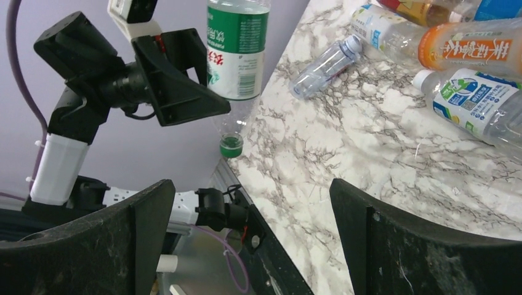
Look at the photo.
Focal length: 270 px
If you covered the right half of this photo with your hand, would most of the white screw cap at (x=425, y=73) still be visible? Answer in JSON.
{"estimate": "no"}

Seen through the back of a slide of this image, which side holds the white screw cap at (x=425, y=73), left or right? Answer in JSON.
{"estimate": "left"}

